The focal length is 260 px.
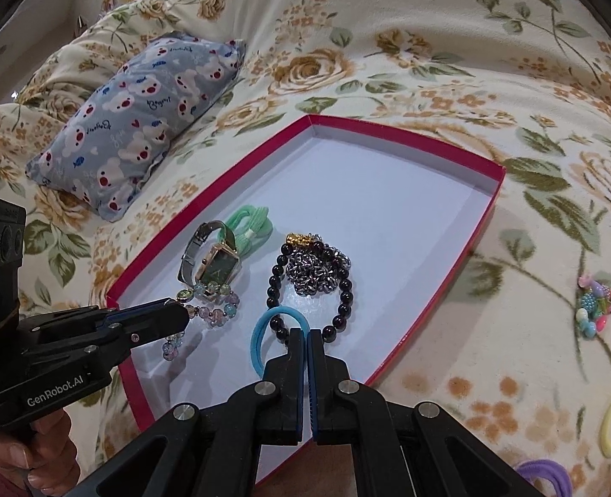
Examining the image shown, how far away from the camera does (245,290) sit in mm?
179

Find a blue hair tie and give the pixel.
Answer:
(267, 338)

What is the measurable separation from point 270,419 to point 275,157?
0.25 metres

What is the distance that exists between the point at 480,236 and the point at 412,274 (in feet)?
0.20

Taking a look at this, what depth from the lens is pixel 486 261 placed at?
5.46 inches

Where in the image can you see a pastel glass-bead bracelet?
[211, 306]

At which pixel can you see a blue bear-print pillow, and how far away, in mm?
[139, 117], 419 mm

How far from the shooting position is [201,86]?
20.18 inches

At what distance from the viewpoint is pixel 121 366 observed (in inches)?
5.44

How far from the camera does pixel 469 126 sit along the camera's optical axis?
23.3 cm

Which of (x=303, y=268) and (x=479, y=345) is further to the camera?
(x=303, y=268)

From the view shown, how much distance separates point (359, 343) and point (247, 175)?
0.640 ft

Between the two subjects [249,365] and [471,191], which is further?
[471,191]

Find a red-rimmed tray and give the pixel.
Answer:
(491, 198)

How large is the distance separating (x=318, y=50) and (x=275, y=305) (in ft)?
1.63

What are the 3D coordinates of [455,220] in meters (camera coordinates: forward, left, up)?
(0.159, -0.104, 0.021)

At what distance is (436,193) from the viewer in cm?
17.9

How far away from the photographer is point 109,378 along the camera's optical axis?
85 mm

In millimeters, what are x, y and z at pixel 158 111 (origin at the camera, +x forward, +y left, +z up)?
(449, 317, 308)

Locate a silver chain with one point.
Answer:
[313, 270]

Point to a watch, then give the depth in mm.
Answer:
(216, 266), 177 mm

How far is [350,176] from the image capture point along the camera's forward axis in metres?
0.22

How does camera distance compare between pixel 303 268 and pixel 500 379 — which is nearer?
pixel 500 379
